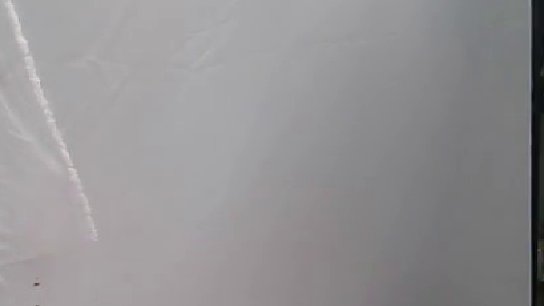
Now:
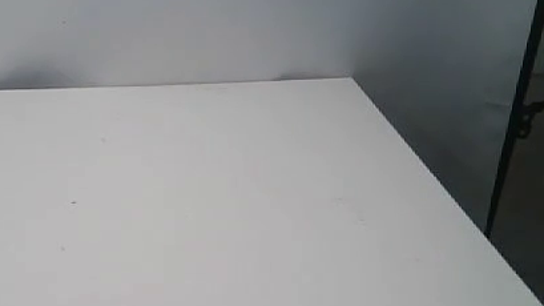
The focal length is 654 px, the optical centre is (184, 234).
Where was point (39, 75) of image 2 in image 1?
out of view
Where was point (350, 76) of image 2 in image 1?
out of view
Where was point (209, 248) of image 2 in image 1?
out of view
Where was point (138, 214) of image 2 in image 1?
out of view
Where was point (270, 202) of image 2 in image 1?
out of view
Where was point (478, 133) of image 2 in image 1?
out of view
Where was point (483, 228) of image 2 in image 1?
out of view
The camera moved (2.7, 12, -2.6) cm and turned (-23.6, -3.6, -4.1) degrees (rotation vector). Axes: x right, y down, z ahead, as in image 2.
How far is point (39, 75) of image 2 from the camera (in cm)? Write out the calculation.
In image 1: out of view, so can't triangulate
Depth ≈ 69.6 cm
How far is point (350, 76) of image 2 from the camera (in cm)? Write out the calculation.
In image 1: out of view, so can't triangulate
Depth ≈ 72.0 cm
